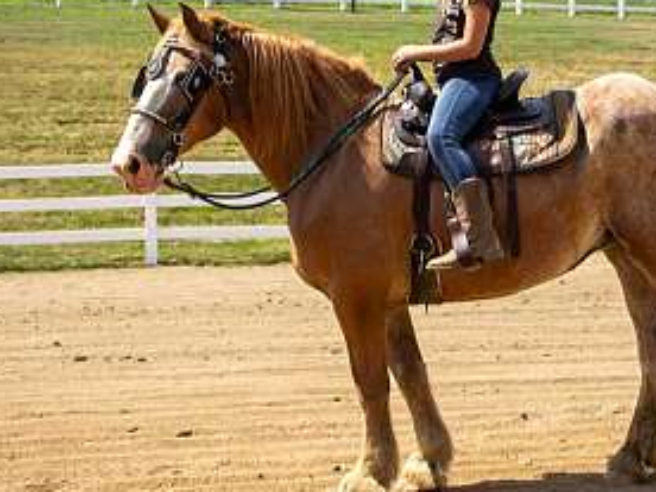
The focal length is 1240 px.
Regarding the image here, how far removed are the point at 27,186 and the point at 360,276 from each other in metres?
15.9

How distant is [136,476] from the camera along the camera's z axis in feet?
23.9

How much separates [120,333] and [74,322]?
3.35ft

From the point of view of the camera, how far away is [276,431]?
26.9 ft

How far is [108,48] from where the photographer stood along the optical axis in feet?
103

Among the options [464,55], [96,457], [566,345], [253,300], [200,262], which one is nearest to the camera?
[464,55]

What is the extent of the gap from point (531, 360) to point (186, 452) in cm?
354

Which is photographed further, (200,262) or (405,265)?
(200,262)

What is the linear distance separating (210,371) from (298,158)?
3.71 m

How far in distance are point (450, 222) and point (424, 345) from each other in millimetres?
4638

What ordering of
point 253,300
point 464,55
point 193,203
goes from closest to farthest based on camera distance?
point 464,55 → point 253,300 → point 193,203

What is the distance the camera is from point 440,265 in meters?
6.54

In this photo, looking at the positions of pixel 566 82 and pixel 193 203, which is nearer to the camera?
pixel 193 203

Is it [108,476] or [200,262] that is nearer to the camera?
[108,476]

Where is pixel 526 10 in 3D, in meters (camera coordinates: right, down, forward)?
(7.15, -8.52, 44.12)

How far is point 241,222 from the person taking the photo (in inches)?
793

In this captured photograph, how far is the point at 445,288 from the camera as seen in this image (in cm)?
674

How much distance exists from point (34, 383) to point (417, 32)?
2487cm

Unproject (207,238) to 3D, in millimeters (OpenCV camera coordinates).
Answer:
(-1729, -106, 18321)

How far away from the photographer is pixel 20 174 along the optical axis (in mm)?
18462

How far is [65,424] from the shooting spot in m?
8.65

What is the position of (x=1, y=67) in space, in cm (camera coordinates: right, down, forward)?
(-747, -411, 2948)

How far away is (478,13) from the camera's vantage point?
639cm
